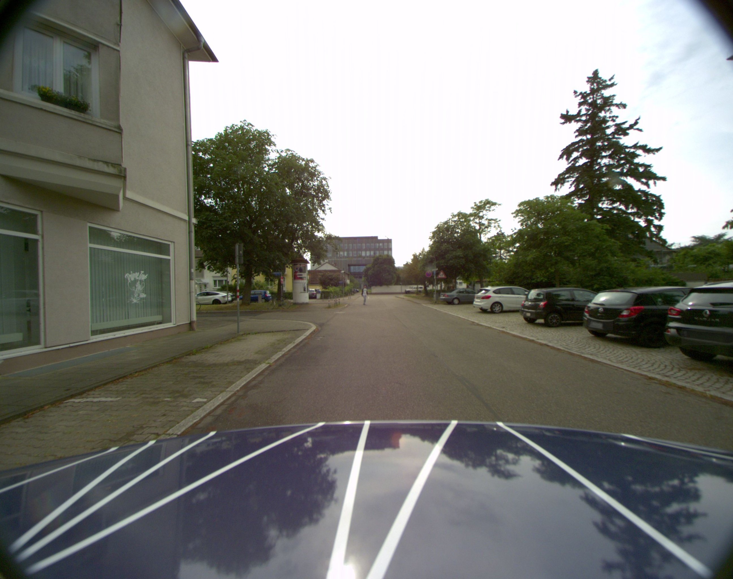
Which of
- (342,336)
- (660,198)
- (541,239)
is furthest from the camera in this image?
(660,198)

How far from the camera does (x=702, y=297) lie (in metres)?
4.86

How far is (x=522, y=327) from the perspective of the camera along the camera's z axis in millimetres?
10440

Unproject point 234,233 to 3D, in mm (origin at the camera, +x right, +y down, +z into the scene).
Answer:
(-9852, -4298, 18965)

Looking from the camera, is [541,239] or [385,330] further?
[541,239]

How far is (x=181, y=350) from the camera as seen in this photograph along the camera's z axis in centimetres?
678

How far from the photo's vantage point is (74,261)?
5478mm

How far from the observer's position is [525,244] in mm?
17428

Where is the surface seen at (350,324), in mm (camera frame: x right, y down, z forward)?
(-814, 1484, 12083)

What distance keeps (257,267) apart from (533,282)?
93.5ft

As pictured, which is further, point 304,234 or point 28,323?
point 304,234

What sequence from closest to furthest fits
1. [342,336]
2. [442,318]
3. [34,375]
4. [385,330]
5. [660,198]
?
[34,375] < [342,336] < [385,330] < [442,318] < [660,198]

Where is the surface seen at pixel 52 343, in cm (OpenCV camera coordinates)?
(-625, 101, 509)

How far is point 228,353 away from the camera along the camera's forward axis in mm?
6705

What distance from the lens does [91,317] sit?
6.14 meters

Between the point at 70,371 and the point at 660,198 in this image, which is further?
the point at 660,198

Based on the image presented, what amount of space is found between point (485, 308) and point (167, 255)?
14945mm

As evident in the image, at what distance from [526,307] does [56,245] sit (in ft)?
45.7

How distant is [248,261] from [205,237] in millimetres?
5446

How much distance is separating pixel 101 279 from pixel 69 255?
1167 millimetres

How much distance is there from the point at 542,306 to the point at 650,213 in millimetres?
34989

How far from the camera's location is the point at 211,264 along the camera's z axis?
2015 centimetres

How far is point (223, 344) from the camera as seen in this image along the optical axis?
7.60 m
